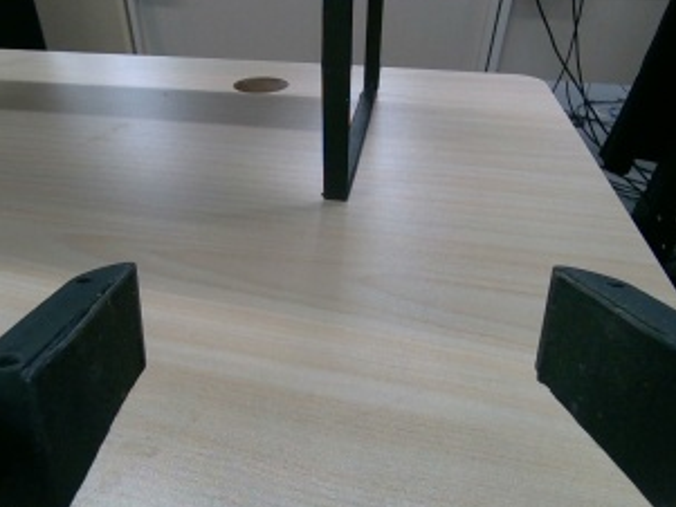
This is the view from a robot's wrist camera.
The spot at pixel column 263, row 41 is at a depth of 1403 mm.
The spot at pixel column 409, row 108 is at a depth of 484 mm.
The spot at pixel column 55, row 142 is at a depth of 386 mm.
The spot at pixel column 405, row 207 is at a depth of 324 mm.
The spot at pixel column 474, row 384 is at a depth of 203 mm.
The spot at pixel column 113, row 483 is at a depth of 157 mm.
